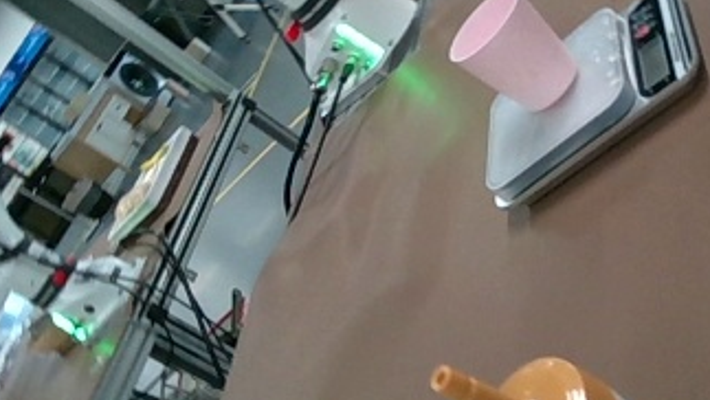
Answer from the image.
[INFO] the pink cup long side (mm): 99
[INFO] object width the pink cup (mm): 63
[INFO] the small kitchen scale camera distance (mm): 670
